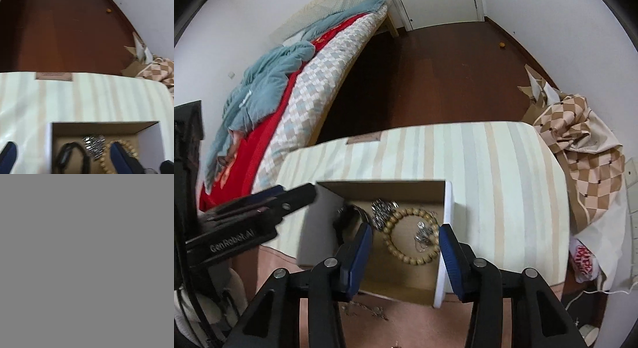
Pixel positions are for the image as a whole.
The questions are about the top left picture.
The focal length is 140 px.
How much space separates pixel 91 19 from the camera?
1.25 m

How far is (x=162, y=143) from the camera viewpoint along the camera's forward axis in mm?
187

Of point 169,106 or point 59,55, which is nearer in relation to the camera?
point 169,106

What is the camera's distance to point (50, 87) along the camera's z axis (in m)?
0.26

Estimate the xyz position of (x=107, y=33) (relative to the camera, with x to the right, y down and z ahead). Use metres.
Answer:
(0.194, -0.475, 1.190)

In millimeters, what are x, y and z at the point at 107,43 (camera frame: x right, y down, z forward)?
(172, -344, 1102)

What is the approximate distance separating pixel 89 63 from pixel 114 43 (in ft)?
1.17

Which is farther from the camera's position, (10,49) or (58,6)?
(58,6)

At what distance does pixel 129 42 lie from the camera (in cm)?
121.5

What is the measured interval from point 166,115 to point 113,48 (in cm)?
87.6

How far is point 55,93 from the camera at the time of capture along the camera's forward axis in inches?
10.04

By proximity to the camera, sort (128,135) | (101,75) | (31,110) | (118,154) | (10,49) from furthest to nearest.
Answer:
(10,49) → (101,75) → (128,135) → (31,110) → (118,154)

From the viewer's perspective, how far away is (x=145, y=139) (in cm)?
22.9

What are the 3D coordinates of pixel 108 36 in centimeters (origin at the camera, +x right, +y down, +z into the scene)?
(19.6, -44.1, 117.0)

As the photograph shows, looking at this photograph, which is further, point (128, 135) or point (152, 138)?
point (128, 135)

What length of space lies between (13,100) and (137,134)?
237mm

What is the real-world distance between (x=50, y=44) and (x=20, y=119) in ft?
2.68

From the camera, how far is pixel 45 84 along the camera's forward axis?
0.846 ft

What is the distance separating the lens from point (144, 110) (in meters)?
0.29

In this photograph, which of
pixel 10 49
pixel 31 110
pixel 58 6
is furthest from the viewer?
pixel 58 6

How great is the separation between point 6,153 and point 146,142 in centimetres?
22.4

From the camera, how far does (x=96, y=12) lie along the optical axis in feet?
4.44

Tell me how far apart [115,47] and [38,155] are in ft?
3.47
